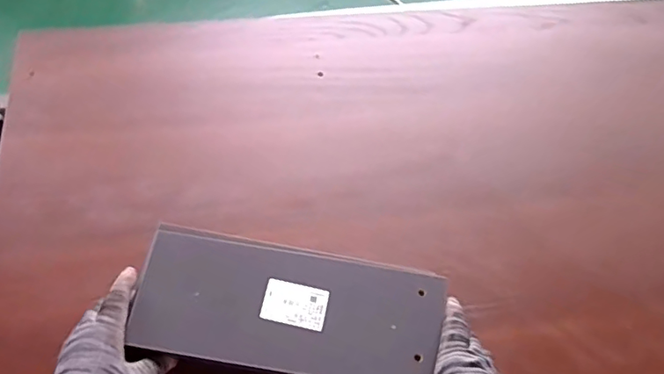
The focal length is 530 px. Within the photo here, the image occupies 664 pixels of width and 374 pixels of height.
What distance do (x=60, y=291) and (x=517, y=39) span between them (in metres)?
0.693

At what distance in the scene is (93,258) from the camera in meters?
0.561

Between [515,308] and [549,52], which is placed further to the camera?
[549,52]

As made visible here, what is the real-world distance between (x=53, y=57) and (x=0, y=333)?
0.367 meters

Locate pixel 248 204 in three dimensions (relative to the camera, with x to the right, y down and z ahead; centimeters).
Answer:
(-10.2, 2.1, 64.7)

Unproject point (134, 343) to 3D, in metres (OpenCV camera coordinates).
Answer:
(-0.182, 0.145, 0.480)

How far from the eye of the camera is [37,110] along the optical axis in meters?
0.648

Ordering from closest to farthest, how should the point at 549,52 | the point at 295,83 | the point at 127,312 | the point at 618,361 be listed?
the point at 127,312, the point at 618,361, the point at 295,83, the point at 549,52

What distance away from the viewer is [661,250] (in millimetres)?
638

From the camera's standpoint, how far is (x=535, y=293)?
592 mm

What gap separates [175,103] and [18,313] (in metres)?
0.313

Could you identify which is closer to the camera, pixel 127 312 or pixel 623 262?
pixel 127 312

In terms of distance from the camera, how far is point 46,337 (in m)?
0.520

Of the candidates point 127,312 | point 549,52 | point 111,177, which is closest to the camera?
point 127,312

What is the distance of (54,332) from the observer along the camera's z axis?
524 mm

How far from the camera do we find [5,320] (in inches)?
20.33

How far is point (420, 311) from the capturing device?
52.0cm

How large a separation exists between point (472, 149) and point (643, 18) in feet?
1.408

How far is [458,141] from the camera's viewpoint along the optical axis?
2.257 feet

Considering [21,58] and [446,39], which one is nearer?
[21,58]

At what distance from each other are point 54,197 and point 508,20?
26.64 inches

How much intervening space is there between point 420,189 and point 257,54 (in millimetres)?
288

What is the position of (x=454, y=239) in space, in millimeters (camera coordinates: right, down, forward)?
(140, 60, 623)
